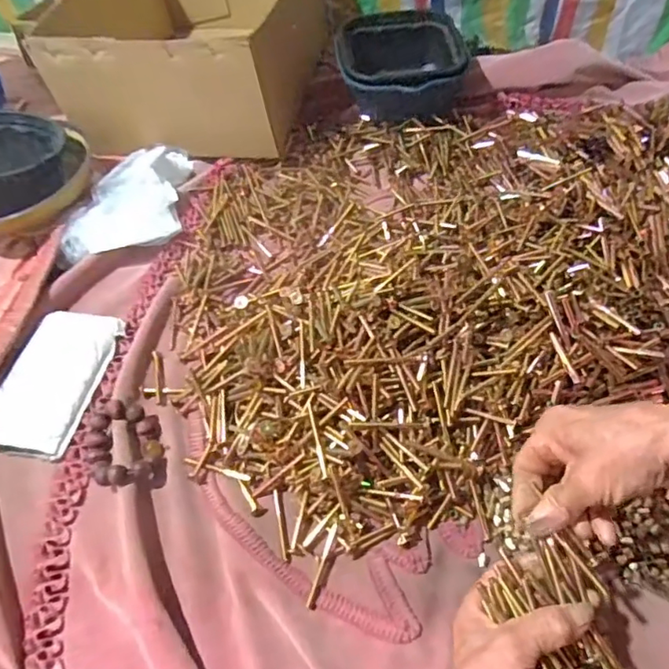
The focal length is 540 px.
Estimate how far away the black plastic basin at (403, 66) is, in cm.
79.5
